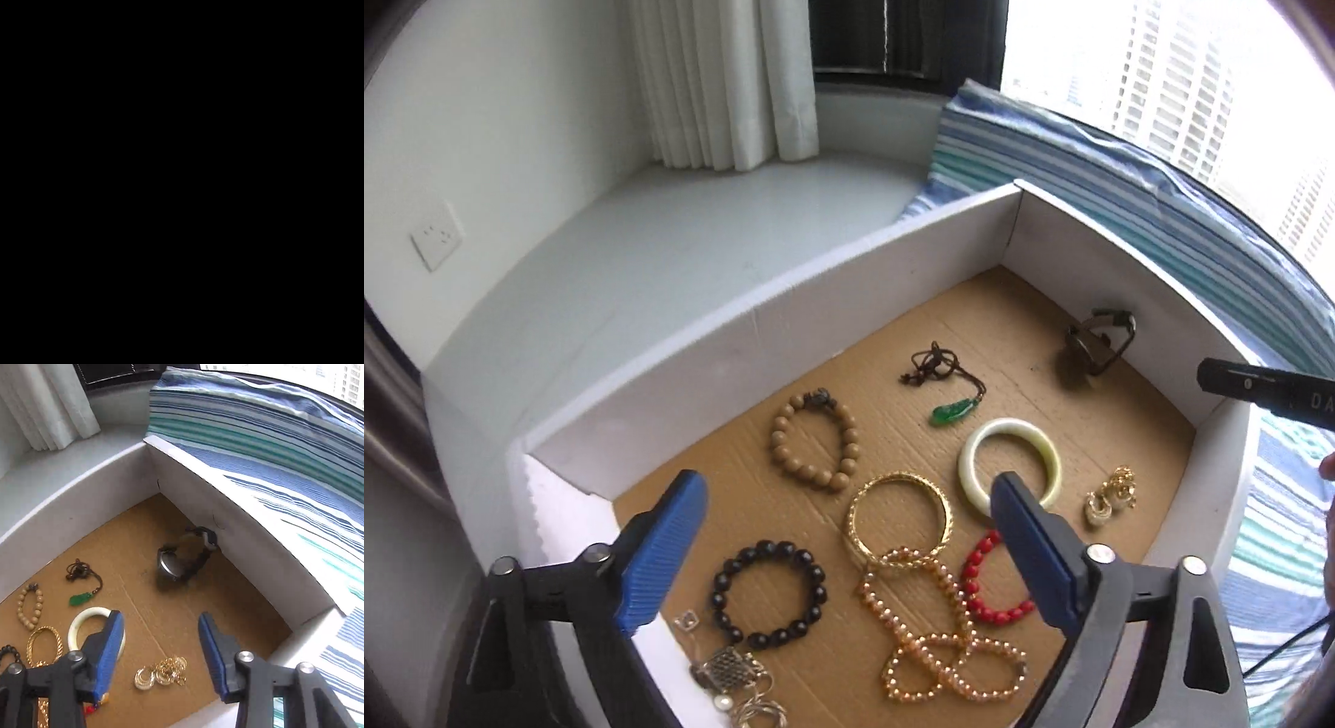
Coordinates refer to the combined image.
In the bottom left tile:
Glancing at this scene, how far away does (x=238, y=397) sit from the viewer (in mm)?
320

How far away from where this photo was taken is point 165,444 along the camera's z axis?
25.5 centimetres

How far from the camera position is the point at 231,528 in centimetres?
21.6

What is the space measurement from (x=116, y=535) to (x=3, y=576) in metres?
0.21

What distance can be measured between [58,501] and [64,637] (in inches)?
7.31

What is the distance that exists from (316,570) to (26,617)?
377 millimetres

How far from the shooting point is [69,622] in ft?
0.79

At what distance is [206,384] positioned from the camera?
35.7 cm

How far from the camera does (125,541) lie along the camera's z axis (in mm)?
300

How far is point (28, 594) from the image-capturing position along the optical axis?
273mm

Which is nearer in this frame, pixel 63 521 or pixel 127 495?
pixel 63 521

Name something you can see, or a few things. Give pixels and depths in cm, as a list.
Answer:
- dark watch (180,559): 25.6 cm

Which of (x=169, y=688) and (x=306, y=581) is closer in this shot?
(x=306, y=581)

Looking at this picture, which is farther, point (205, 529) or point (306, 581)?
point (205, 529)

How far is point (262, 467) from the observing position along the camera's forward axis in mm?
355

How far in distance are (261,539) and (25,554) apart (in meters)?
0.32

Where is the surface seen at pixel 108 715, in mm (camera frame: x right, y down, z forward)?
(-80, 195, 173)

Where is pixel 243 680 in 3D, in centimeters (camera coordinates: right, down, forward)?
(2.5, 5.1, 6.7)
